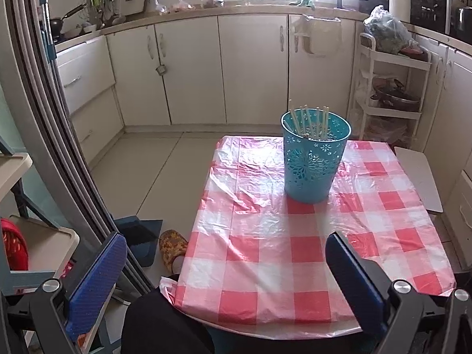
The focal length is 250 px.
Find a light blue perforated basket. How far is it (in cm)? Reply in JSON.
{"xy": [314, 159], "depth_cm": 41.2}
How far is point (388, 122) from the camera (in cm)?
115.1
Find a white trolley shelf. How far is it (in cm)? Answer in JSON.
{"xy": [392, 113], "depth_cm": 101.6}
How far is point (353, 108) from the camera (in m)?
1.22
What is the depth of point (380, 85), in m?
1.10
